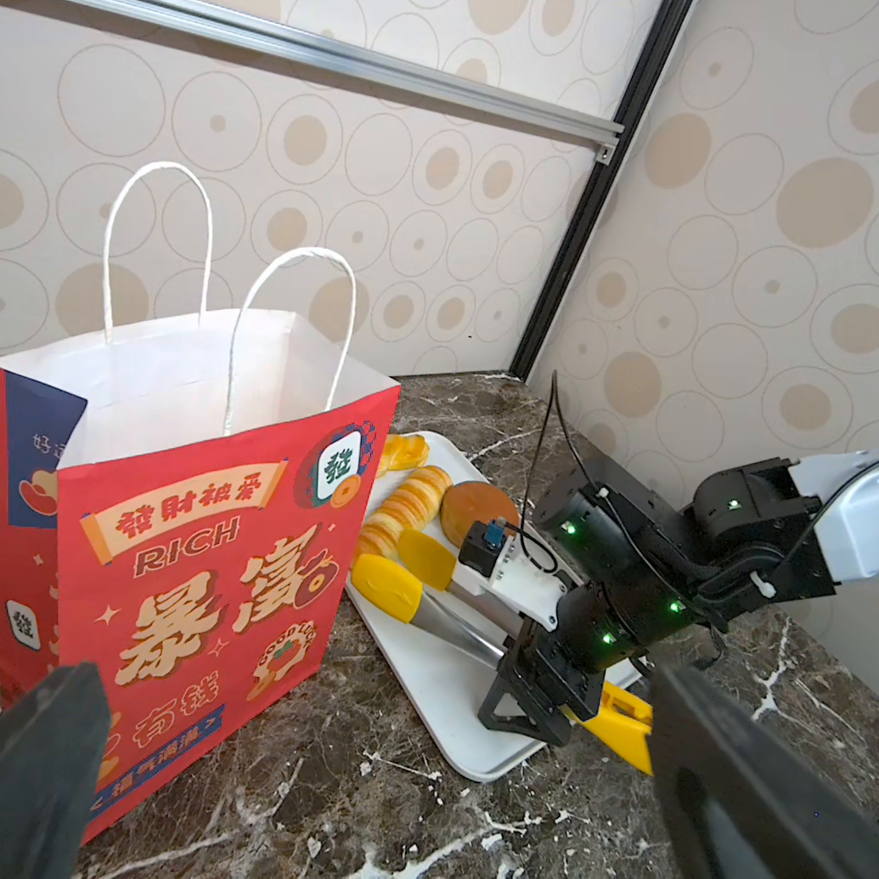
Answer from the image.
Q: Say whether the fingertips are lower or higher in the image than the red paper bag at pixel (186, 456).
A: The fingertips are lower in the image.
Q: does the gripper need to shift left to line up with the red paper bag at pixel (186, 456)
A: Yes.
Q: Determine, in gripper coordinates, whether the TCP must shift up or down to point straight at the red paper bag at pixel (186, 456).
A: To aim directly at the red paper bag at pixel (186, 456), the end effector must shift, in its own frame, down.
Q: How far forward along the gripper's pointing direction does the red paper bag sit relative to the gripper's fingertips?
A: The forward offset of the red paper bag from the gripper's fingertips along the gripper's axis is 16.1 centimetres.
